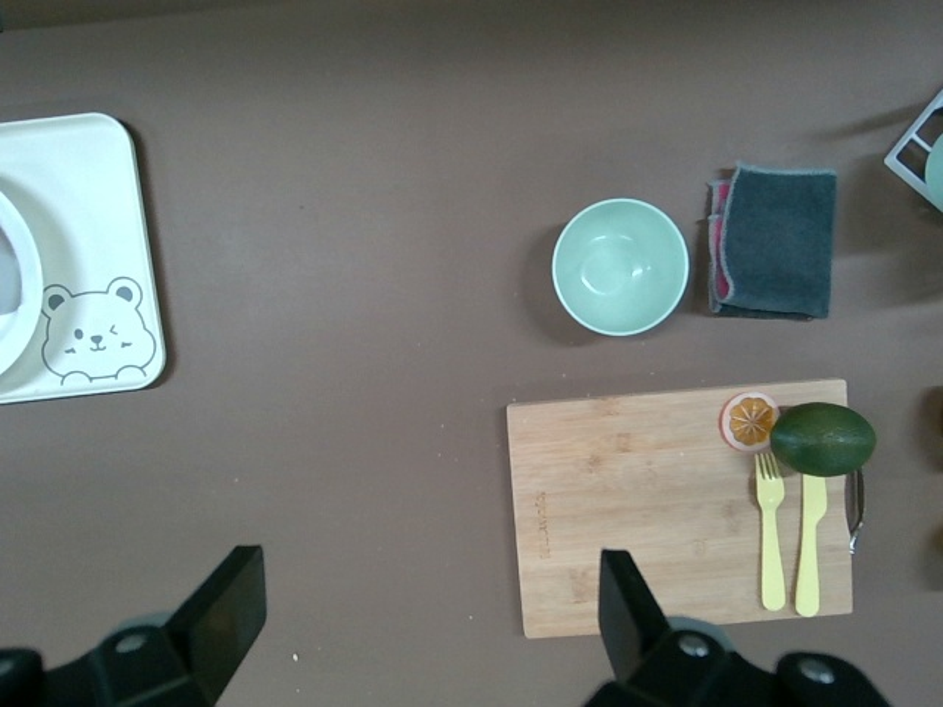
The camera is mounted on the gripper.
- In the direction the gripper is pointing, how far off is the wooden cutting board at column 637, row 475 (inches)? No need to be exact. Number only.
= 15
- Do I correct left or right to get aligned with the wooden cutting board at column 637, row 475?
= right
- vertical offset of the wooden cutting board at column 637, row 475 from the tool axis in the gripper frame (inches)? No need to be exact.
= down 4
